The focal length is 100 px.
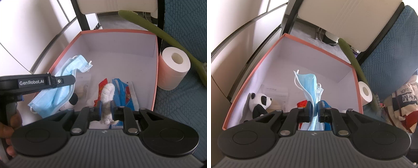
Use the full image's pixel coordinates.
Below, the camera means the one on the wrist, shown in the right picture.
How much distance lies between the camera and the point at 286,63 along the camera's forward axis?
39.0 cm

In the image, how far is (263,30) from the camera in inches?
16.92

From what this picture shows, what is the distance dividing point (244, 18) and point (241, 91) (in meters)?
0.265

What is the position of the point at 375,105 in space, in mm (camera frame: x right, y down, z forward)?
(314, 114, 437)

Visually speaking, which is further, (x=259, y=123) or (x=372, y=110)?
(x=372, y=110)

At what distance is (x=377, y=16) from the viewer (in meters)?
0.240

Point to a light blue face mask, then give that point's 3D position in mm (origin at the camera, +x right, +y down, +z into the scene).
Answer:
(309, 83), at (-8, -1, 178)

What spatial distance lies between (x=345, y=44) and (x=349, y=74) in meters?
0.128

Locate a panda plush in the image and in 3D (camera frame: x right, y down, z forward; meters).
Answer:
[258,103], at (-0.134, 0.048, 0.211)

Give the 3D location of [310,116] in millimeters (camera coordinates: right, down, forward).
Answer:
(-5, 33, 98)

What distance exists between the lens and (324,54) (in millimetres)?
362

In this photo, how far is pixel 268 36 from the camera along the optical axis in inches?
23.61

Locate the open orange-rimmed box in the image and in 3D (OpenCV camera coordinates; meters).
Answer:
(317, 48), at (0.012, -0.131, 0.353)

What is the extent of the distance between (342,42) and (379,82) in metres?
0.307

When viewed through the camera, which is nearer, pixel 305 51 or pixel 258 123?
pixel 258 123

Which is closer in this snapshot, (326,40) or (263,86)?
(263,86)

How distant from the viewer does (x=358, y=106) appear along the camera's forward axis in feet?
0.926

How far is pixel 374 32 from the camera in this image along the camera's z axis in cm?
28.3

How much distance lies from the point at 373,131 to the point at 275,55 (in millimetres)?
363

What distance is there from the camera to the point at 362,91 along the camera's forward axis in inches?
13.70
